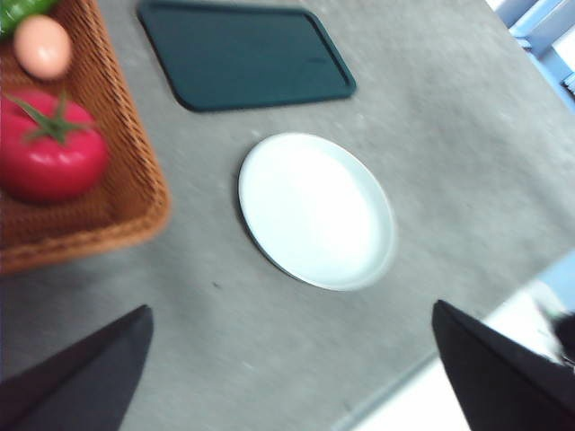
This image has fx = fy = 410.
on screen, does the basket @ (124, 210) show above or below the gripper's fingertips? above
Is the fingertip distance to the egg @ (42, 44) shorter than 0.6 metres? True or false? true
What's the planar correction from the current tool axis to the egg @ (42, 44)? 0.214 metres to the left, 0.086 metres up
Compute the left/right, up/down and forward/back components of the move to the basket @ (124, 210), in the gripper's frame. 0.139 metres to the left, 0.041 metres down, 0.208 metres forward
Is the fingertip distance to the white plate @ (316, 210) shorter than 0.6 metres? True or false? true
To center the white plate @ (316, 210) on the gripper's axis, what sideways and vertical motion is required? 0.024 metres to the right, 0.082 metres down
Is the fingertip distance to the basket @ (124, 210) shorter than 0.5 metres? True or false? true
